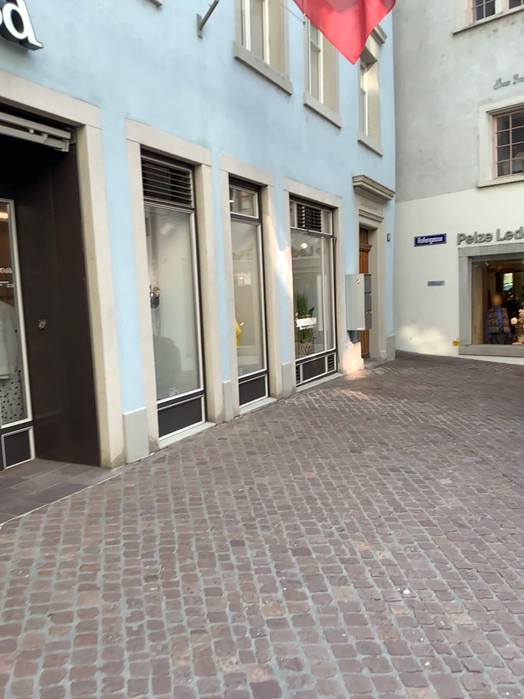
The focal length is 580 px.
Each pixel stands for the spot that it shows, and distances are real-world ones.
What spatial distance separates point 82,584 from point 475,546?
2.13m

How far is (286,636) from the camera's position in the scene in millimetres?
2377

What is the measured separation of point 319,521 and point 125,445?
1898 millimetres

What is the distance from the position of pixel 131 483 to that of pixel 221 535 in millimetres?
1128

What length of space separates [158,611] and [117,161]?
3.48 m

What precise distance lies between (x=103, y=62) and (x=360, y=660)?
4353 mm

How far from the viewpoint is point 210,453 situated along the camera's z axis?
495 centimetres

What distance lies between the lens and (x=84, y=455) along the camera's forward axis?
15.1 feet

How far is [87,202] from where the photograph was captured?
4395mm

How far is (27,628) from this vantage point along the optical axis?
93.3 inches

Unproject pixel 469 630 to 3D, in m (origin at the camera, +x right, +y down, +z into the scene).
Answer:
(0.88, 1.21, 2.48)

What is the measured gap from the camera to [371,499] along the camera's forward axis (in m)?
3.95

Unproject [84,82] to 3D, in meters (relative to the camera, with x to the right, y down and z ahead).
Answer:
(-1.32, -1.96, 4.29)

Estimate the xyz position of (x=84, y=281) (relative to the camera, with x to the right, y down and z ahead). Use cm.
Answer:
(-137, -51, 447)

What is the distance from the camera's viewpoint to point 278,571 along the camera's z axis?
2912 mm

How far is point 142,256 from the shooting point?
4.91m

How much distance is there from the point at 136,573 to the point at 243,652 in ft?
2.60

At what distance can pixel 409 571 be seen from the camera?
2.97 m
